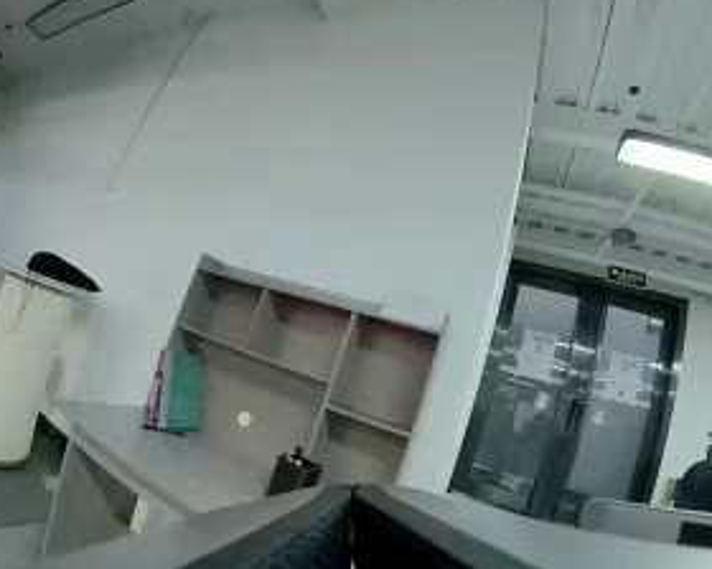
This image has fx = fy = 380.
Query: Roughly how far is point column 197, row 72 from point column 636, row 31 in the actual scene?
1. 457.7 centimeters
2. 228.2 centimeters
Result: 2
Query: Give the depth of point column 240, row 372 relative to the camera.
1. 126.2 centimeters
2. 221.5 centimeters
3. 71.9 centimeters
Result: 1
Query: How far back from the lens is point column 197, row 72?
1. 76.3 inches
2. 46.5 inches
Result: 1
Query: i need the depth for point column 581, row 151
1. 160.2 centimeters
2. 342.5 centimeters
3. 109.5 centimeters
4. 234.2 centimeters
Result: 4
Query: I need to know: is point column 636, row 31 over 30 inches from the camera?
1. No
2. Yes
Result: 2
